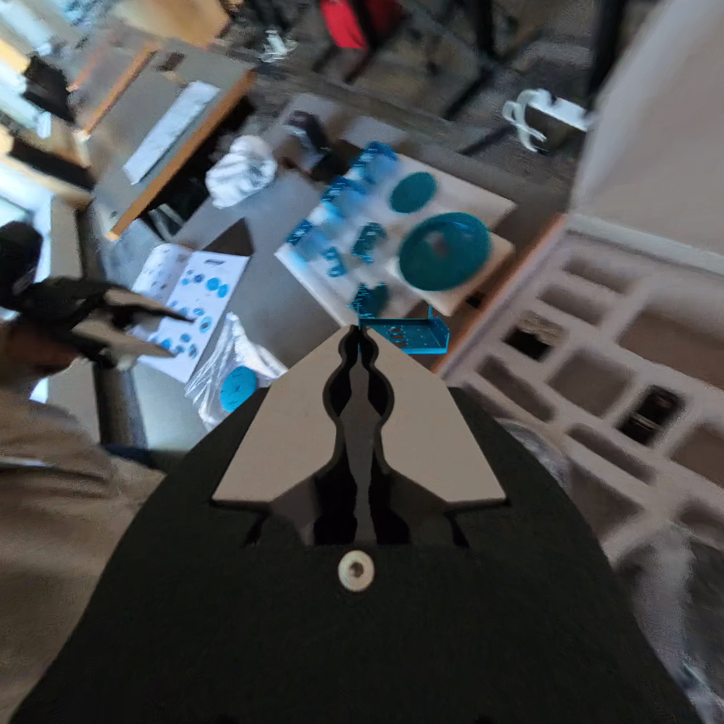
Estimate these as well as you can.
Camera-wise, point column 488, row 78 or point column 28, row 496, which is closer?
Point column 28, row 496.
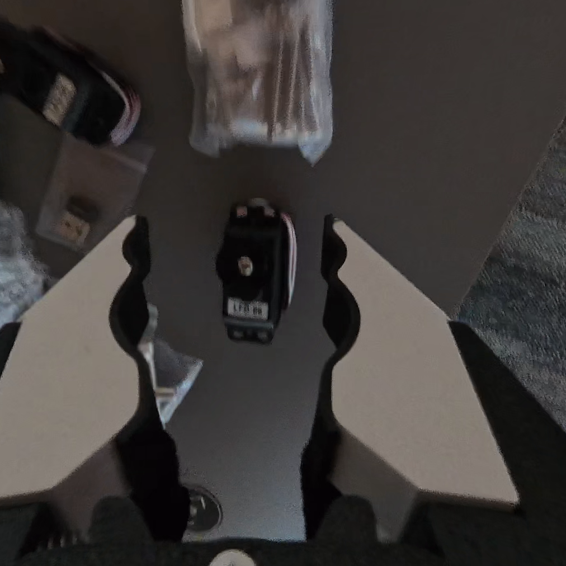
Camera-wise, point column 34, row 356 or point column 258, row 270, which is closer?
Point column 34, row 356.
